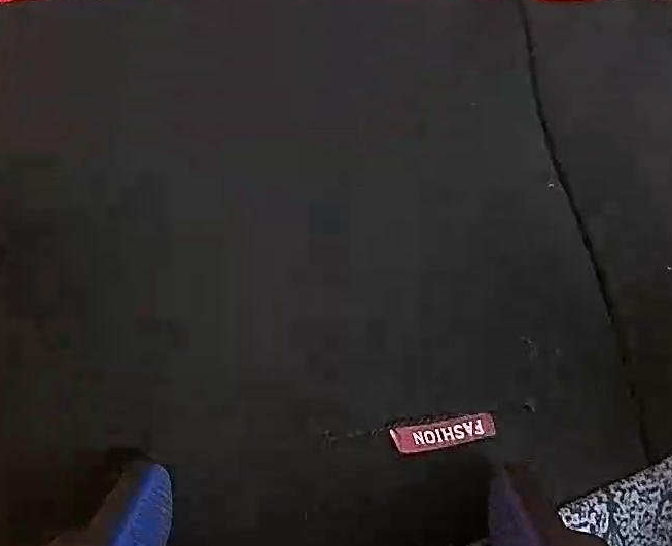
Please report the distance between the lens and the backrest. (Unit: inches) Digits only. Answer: backrest not visible
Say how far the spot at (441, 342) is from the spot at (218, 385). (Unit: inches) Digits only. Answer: 2.0
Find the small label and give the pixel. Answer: (443, 433)
